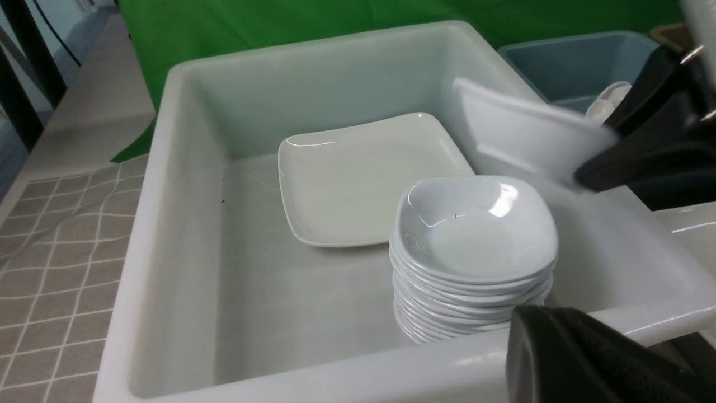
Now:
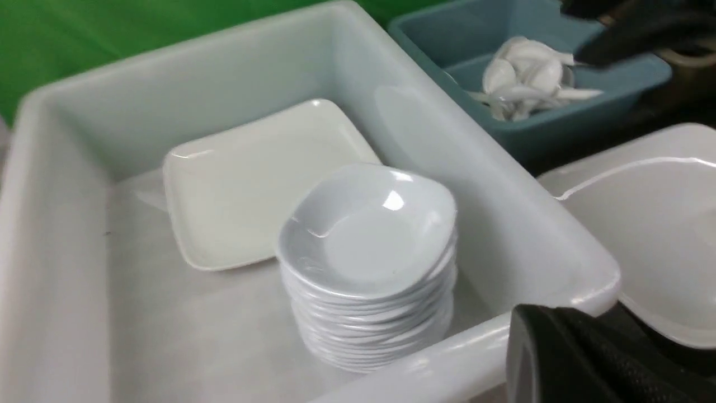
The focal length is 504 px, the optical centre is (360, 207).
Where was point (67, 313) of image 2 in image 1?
[193, 258]
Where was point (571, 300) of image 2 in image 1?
[668, 309]
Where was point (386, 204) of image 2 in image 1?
[492, 209]
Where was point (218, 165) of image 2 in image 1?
[324, 158]
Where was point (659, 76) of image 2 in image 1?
out of view
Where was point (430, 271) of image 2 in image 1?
[533, 269]
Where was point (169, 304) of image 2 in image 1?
[272, 270]
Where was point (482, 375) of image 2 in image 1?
hidden
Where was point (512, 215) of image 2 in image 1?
[612, 233]
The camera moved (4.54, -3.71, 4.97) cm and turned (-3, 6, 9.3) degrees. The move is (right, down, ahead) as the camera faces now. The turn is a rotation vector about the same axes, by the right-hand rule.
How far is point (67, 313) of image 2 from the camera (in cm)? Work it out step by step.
Match in image 1: (193, 258)
Lens distortion: small
Corrected for the turn = (193, 258) rotated by (3, -6, -9.3) degrees = (142, 265)
Shift in x = 142 - 67 = 75 px
Pixels from centre = 142 - 360 = -218 px
Depth = (focal length * move right - pixels from centre * move ahead) / shift = (504 * 4.54 - (-218) * 4.97) / 75 = (2288.16 - (-1083.46)) / 75 = 3371.62 / 75 = 45.0 cm
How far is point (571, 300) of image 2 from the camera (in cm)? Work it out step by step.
Match in image 1: (668, 309)
Lens distortion: small
Corrected for the turn = (668, 309) rotated by (3, -6, -9.3) degrees = (607, 233)
Shift in y = 233 - 300 = -67 px
Pixels from centre = 233 - 207 = 26 px
Depth = (focal length * move down - pixels from centre * move ahead) / shift = (504 * (-3.71) - 26 * 4.97) / (-67) = (-1869.84 - 129.22) / (-67) = -1999.06 / (-67) = 29.8 cm
